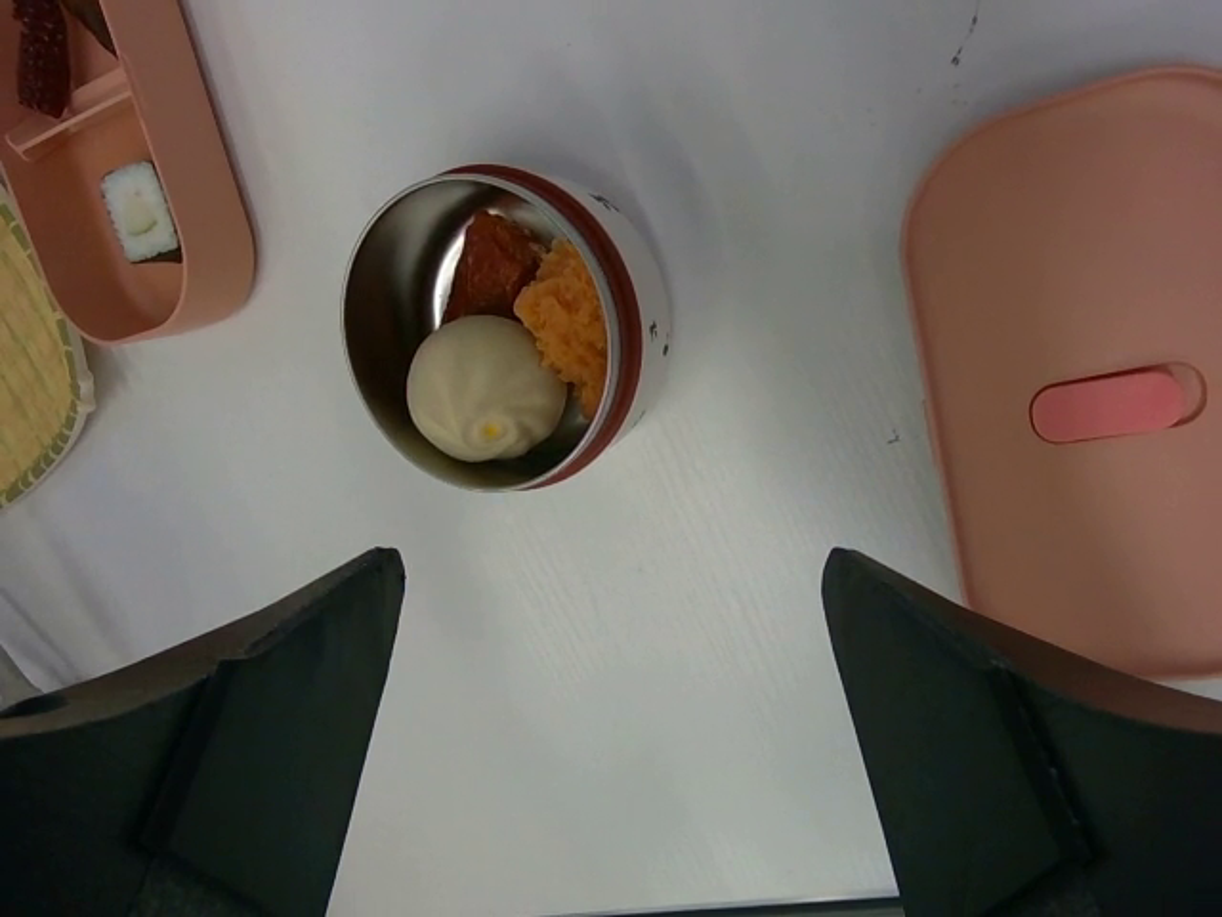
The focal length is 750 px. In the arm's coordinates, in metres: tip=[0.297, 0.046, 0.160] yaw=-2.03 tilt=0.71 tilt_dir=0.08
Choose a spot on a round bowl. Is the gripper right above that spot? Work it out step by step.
Round bowl: at (401, 272)
Where the gripper would land: (774, 419)
Error right in the image ≈ -0.133 m
Error up in the image ≈ 0.055 m
Image right, in the arm's axes = (cos(yaw), sin(yaw)) = (cos(-2.03), sin(-2.03)) = (-0.443, -0.896)
Image up, in the arm's axes = (-sin(yaw), cos(yaw)) = (0.896, -0.443)
Move = error right · image right + error up · image up = -0.133 · (-0.443, -0.896) + 0.055 · (0.896, -0.443) = (0.108, 0.095) m
Goal = tip + move = (0.297, 0.046) + (0.108, 0.095) = (0.405, 0.141) m
Length of the move = √(0.108² + 0.095²) = 0.144 m
Lined up (within 0.02 m)? 0.144 ≥ 0.02, so no
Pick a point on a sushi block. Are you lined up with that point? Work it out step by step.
Sushi block: at (134, 195)
Where the gripper would land: (774, 419)
Error right in the image ≈ -0.285 m
Error up in the image ≈ 0.089 m
Image right, in the arm's axes = (cos(yaw), sin(yaw)) = (cos(-2.03), sin(-2.03)) = (-0.443, -0.896)
Image up, in the arm's axes = (-sin(yaw), cos(yaw)) = (0.896, -0.443)
Move = error right · image right + error up · image up = -0.285 · (-0.443, -0.896) + 0.089 · (0.896, -0.443) = (0.206, 0.216) m
Goal = tip + move = (0.297, 0.046) + (0.206, 0.216) = (0.503, 0.262) m
Length of the move = √(0.206² + 0.216²) = 0.298 m
Lined up (within 0.02 m)? 0.298 ≥ 0.02, so no
